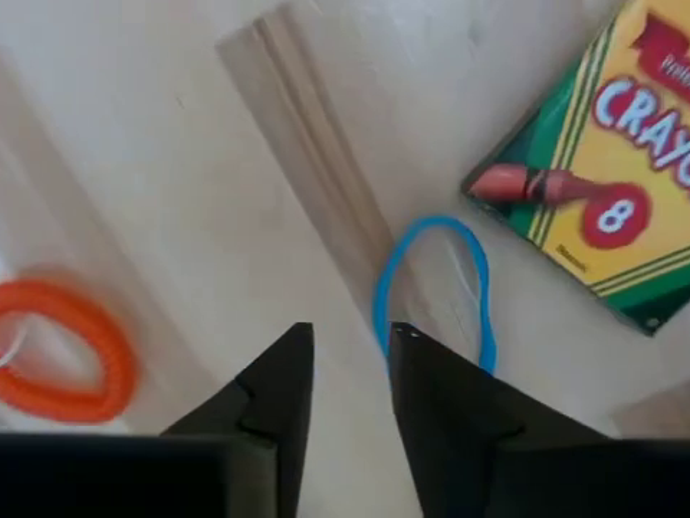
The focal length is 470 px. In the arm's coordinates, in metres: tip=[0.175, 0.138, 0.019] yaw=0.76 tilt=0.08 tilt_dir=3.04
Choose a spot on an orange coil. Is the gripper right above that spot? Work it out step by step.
Orange coil: at (39, 297)
Spot straight below the gripper: (347, 287)
Gap right in the image ≈ -0.095 m
Gap up in the image ≈ -0.002 m
Image right, in the arm's axes = (cos(yaw), sin(yaw)) = (cos(0.76), sin(0.76)) = (0.725, 0.689)
Image up, in the arm's axes = (-sin(yaw), cos(yaw)) = (-0.689, 0.725)
Move = gap right × image right + gap up × image up = -0.095 × (0.725, 0.689) + (-0.002) × (-0.689, 0.725) = (-0.067, -0.067) m
Target = tip + move = (0.175, 0.138) + (-0.067, -0.067) = (0.108, 0.071) m
Length of the move = √((-0.067)² + (-0.067)²) = 0.095 m
Lined up (within 0.02 m)? 0.095 ≥ 0.02, so no
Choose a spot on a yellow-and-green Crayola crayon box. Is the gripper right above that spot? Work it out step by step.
Yellow-and-green Crayola crayon box: at (624, 179)
Spot straight below the gripper: (347, 287)
Gap right in the image ≈ 0.070 m
Gap up in the image ≈ 0.034 m
Image right, in the arm's axes = (cos(yaw), sin(yaw)) = (cos(0.76), sin(0.76)) = (0.725, 0.689)
Image up, in the arm's axes = (-sin(yaw), cos(yaw)) = (-0.689, 0.725)
Move = gap right × image right + gap up × image up = 0.070 × (0.725, 0.689) + 0.034 × (-0.689, 0.725) = (0.027, 0.073) m
Target = tip + move = (0.175, 0.138) + (0.027, 0.073) = (0.202, 0.211) m
Length of the move = √(0.027² + 0.073²) = 0.078 m
Lined up (within 0.02 m)? 0.078 ≥ 0.02, so no
